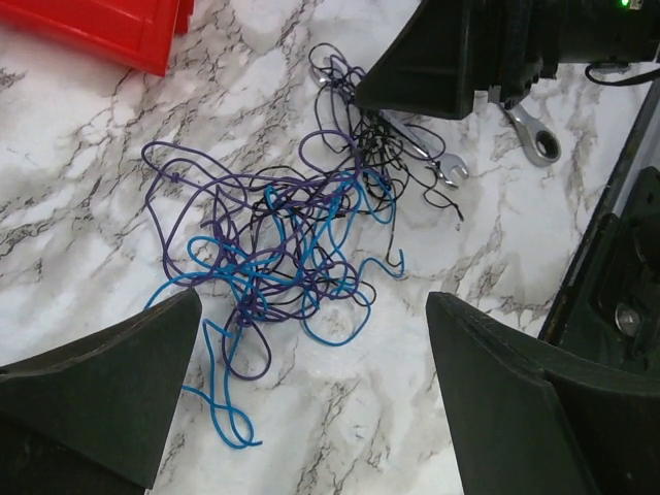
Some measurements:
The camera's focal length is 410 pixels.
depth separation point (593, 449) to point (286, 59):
0.238 m.
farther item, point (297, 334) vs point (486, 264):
Point (486, 264).
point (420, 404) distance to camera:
0.269 m.
